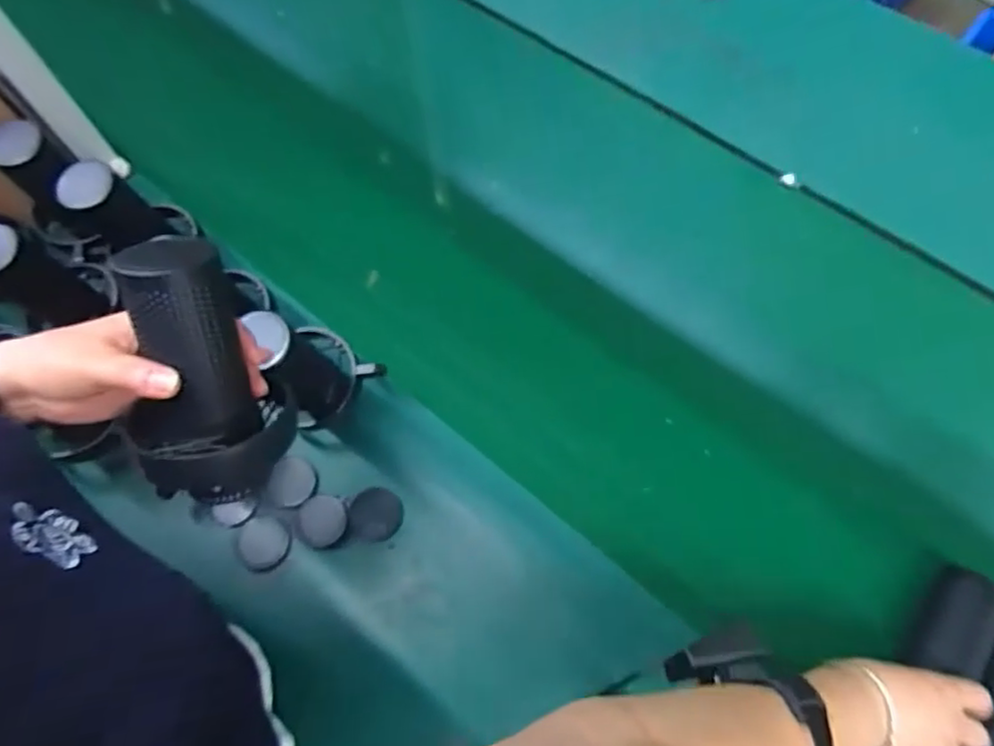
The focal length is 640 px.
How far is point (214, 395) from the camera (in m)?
0.347
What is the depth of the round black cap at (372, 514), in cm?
62.5
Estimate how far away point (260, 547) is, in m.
0.611
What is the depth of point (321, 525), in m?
0.614
